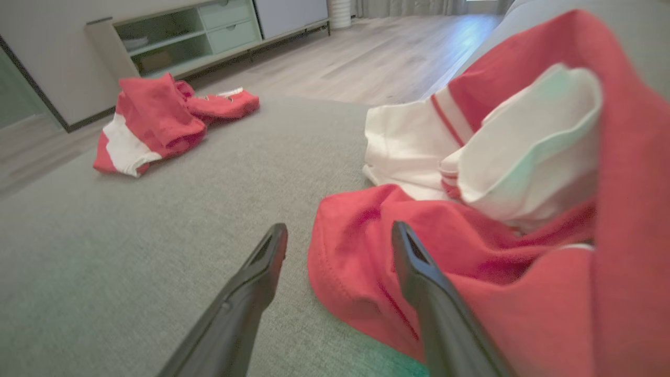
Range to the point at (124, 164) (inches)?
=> 10.5 inches
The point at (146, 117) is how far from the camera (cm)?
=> 26.7 centimeters
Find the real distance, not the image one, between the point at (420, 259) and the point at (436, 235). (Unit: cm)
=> 2.9 centimeters
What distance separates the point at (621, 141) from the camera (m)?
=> 0.075 meters
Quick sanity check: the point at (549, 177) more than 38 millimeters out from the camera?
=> yes
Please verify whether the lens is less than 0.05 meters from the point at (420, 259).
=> no
